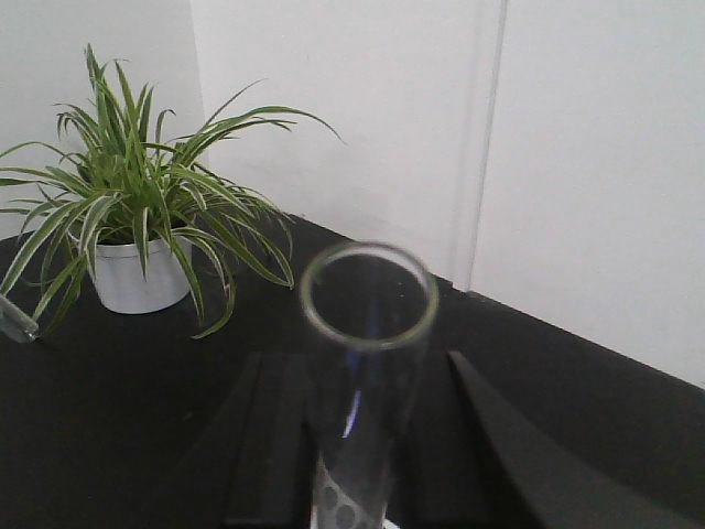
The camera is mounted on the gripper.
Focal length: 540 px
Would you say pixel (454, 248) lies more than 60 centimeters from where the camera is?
yep
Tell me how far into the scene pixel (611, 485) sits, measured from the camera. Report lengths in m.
0.077 meters or so.
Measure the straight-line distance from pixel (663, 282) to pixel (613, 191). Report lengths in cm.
Estimated: 13.4 centimeters.
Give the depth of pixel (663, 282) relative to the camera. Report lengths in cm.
It's roughly 70.1 centimeters from the lens.
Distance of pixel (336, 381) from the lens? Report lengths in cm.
8.5 centimeters, roughly.
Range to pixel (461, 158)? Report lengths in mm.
Roughly 840 millimeters from the viewpoint.
